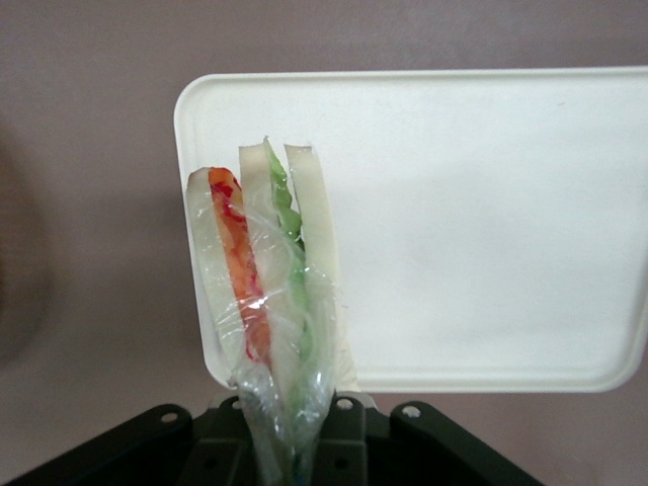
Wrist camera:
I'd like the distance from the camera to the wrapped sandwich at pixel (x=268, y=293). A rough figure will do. It's roughly 5 in from the lens.
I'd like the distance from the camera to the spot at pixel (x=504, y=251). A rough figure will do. It's roughly 13 in from the lens.
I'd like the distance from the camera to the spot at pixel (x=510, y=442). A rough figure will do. It's roughly 15 in from the lens.
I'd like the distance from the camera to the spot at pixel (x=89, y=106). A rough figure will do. It's roughly 12 in from the lens.
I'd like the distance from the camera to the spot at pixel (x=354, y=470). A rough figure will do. It's roughly 3 in from the lens.
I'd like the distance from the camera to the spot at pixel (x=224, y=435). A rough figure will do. It's roughly 4 in from the lens.
